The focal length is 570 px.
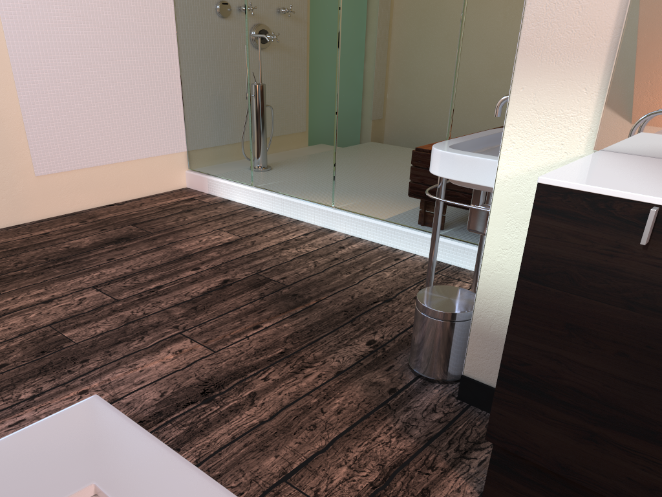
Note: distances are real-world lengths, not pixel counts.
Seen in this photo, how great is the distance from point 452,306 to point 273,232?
1656mm

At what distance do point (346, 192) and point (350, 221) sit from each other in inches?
6.5

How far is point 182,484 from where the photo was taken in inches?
24.0

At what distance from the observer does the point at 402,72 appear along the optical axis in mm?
2784

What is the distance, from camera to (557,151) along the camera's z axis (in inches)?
55.2

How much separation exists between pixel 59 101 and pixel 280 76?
1.28m

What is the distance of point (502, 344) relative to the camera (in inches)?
66.7

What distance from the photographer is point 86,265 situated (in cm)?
280

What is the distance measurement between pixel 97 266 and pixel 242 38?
160 centimetres

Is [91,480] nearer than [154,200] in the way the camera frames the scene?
Yes

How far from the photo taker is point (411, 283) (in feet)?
8.86

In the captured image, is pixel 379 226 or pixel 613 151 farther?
pixel 379 226

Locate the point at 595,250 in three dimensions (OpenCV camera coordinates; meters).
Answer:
(0.48, -0.04, 1.05)

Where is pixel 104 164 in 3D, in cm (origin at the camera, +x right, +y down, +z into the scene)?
(-143, -67, 362)

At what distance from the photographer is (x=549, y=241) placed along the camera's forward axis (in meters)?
1.10

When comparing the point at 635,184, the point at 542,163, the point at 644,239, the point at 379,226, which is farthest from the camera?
the point at 379,226

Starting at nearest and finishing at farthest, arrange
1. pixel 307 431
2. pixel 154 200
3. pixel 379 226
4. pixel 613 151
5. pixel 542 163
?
pixel 613 151
pixel 542 163
pixel 307 431
pixel 379 226
pixel 154 200

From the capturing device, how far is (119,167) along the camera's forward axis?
3710mm

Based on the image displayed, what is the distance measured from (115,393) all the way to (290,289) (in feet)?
3.14

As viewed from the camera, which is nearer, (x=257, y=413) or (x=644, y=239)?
(x=644, y=239)

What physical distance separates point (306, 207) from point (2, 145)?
1708 millimetres

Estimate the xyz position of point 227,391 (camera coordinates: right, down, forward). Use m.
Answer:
(-0.34, 0.39, 1.88)

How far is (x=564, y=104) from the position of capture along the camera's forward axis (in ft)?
4.46
